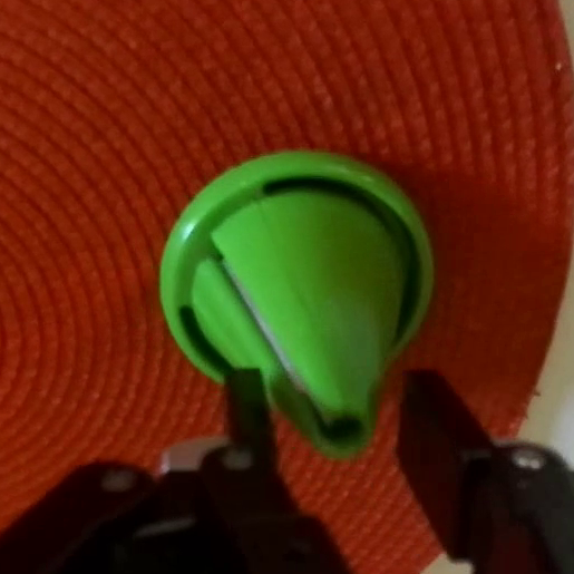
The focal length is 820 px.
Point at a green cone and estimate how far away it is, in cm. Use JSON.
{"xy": [294, 279], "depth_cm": 18.4}
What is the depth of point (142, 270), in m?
0.222
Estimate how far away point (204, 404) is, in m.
0.245
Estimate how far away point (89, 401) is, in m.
0.244
